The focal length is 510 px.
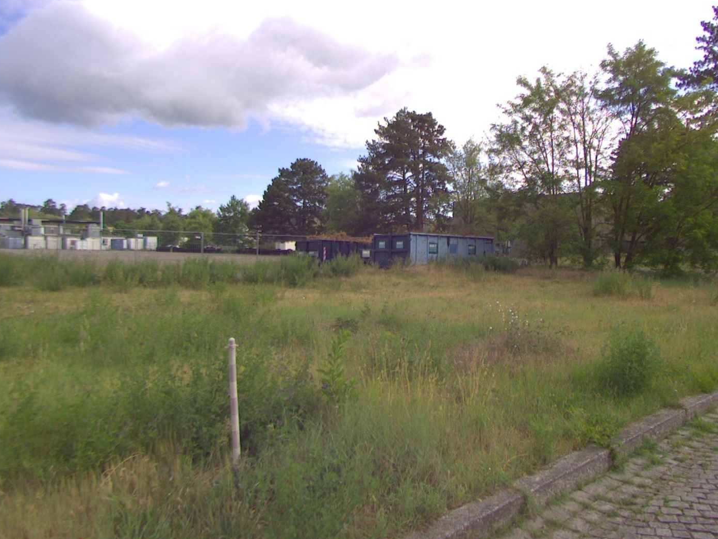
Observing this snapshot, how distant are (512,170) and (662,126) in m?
8.88

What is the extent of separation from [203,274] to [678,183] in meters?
18.6

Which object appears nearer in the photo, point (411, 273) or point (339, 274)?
point (339, 274)

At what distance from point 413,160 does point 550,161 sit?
1473 inches

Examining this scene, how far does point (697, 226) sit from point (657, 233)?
180 cm

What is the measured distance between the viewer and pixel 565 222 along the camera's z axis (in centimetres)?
2287

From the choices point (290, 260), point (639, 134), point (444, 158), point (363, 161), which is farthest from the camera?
point (363, 161)

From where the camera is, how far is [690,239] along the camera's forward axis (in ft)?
68.7

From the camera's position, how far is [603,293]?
48.2 feet

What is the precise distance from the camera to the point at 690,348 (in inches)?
260

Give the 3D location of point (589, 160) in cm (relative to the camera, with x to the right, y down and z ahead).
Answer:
(1108, -505, 2409)

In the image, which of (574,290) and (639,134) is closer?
(574,290)

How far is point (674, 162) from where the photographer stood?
2034 cm

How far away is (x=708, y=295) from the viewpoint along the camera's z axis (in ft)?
46.5

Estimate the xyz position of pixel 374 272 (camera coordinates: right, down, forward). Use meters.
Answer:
(0.60, 0.11, 19.58)

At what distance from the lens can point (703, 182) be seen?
1968cm

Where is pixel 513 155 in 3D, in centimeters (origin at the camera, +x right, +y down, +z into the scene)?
(815, -577, 2657)

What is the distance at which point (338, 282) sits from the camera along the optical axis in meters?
14.8

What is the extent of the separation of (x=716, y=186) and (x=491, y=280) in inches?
411

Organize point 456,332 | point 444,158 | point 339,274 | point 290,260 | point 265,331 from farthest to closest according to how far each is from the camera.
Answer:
1. point 444,158
2. point 339,274
3. point 290,260
4. point 456,332
5. point 265,331

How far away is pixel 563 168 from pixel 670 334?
2088cm

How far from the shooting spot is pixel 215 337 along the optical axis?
6.46 meters

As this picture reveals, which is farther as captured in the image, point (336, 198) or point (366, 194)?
point (336, 198)
